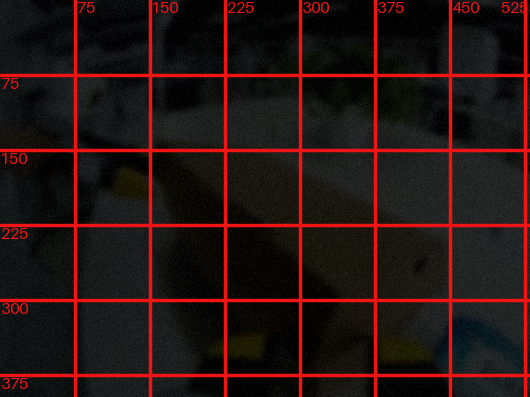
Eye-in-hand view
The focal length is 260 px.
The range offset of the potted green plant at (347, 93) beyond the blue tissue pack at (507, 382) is 423 mm.
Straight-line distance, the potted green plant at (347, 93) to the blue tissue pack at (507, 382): 565 mm.
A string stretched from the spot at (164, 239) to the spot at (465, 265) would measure 423 mm.
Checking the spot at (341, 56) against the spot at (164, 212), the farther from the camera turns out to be the spot at (341, 56).
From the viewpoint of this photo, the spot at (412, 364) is 67 mm away.
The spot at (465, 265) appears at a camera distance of 260 mm.
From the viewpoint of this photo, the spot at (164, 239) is 358 mm away.
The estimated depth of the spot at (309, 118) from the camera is 1074 mm.
